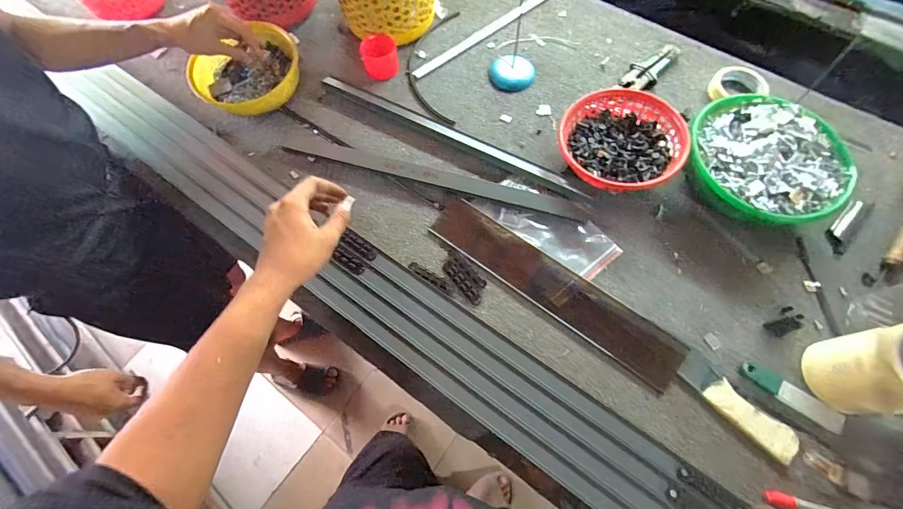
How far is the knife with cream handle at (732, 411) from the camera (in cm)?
50.2
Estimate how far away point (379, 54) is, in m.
0.699
